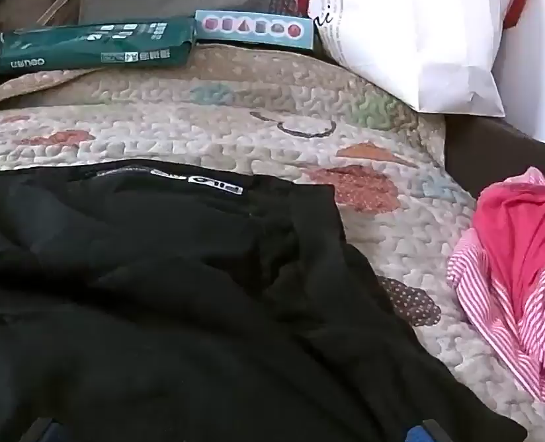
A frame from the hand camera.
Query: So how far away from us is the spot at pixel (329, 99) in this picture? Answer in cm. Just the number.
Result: 61.9
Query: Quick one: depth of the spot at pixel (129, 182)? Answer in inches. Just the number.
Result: 12.2
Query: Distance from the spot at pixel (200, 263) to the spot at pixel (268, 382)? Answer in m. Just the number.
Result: 0.071
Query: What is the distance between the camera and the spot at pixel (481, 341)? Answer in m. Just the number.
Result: 0.246
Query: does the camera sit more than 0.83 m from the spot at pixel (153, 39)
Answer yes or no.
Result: No
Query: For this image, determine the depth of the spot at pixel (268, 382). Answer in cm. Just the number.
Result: 17.4
